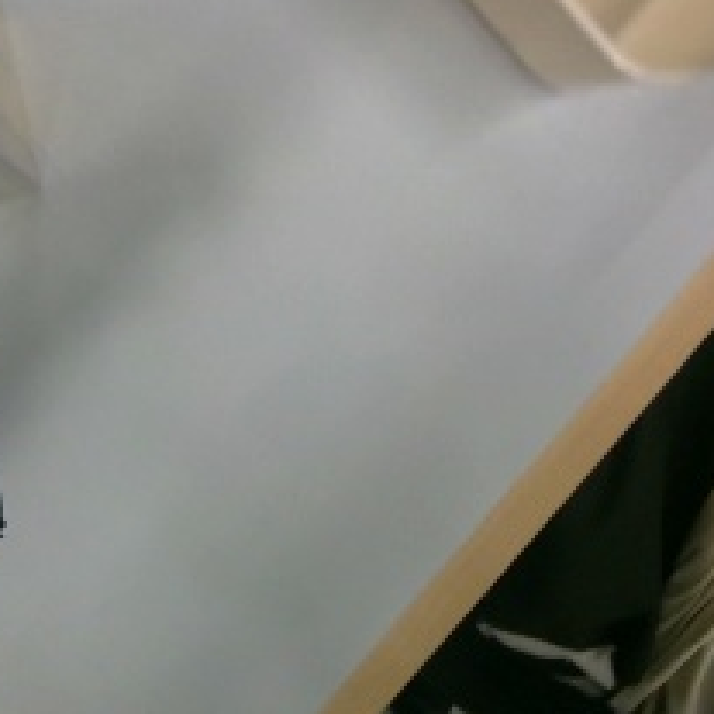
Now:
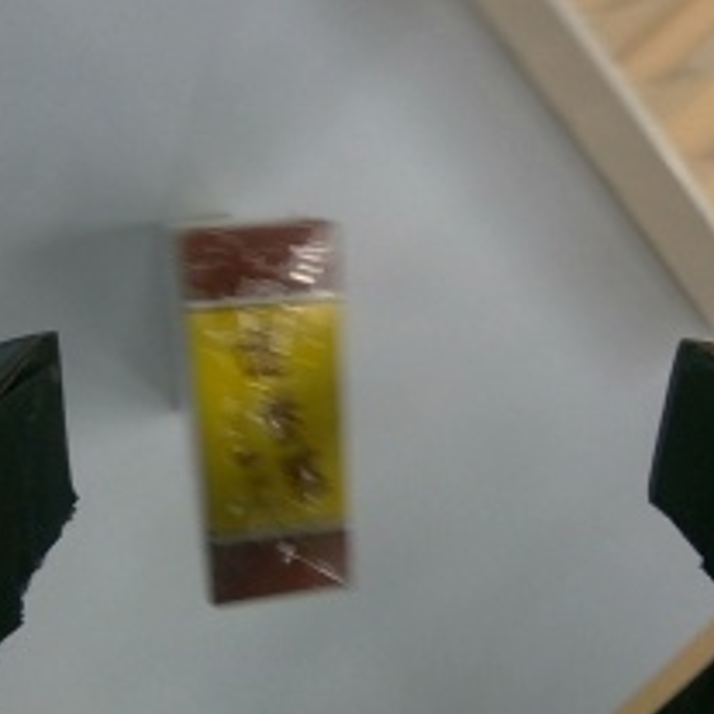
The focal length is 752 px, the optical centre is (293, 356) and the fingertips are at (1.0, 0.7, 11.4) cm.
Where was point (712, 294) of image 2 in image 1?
[522, 26]
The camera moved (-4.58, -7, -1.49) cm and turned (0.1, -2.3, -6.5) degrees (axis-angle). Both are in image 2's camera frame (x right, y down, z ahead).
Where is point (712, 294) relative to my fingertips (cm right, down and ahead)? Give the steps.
Same point in image 1: (522, 26)
Lens distortion: small
With the camera's turn undone = (522, 26) rotated by (-0.1, 2.3, 6.5) degrees = (592, 53)
Disparity in y = 53 − 294 = -241 px
Pixels from centre = 53 − 356 = -303 px
Depth = (focal length × move down − pixels from centre × move ahead) ÷ disparity = (752 × (-7) − (-303) × (-1.49)) ÷ (-241) = (-5264 − 451.47) ÷ (-241) = -5715.47 ÷ (-241) = 23.7 cm
Right of the camera = (x − centre x) × depth ÷ focal length = (712 − 293) × 23.7 ÷ 752 = 13.2 cm
Down from the camera = (y − centre y) × depth ÷ focal length = (294 − 356) × 23.7 ÷ 752 = -2.0 cm
Offset = (right, down, depth) − fingertips = (13.2, -2.0, 23.7) − (1.0, 0.7, 11.4) = (12.2, -2.7, 12.3) cm
Between the fingers? no
